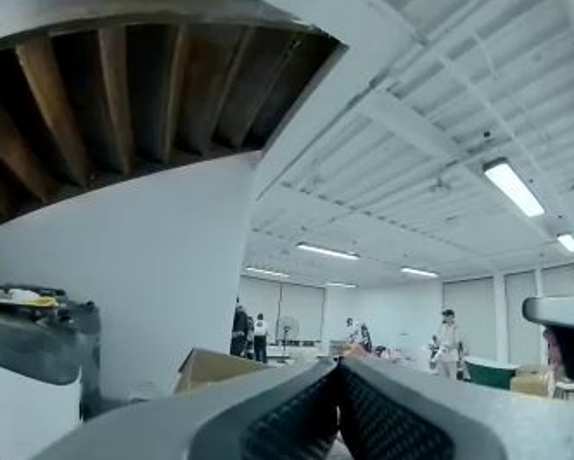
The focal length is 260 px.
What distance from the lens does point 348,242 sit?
4571 millimetres

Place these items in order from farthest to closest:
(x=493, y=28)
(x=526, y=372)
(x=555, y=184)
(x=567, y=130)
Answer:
(x=526, y=372)
(x=555, y=184)
(x=567, y=130)
(x=493, y=28)

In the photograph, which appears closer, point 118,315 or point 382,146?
point 118,315

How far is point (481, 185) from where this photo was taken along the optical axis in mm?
1978

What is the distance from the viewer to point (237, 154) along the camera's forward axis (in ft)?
7.156

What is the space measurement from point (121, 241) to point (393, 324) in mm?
5302

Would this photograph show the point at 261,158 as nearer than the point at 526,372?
Yes

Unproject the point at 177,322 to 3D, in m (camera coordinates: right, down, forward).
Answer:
(-0.768, 0.626, 1.740)

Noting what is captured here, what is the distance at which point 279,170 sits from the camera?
7.642 ft

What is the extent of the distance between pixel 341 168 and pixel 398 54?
60.23 inches

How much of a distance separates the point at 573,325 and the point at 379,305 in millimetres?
5906

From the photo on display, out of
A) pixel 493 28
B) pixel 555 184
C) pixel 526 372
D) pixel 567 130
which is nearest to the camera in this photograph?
pixel 493 28

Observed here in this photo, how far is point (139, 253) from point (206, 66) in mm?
1239

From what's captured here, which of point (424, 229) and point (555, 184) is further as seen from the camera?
point (424, 229)

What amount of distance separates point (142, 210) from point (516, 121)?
2.811m

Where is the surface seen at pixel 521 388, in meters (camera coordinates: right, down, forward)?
(3.919, 2.844, 2.973)

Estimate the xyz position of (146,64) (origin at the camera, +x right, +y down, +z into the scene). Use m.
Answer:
(-0.640, -0.706, 1.004)

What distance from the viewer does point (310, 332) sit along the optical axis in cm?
569.4

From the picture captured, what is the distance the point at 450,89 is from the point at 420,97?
212mm

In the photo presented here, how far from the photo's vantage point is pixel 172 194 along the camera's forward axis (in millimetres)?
1895

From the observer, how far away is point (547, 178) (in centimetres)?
161.1

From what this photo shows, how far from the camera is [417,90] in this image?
1492 millimetres

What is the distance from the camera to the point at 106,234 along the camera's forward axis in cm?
164.3
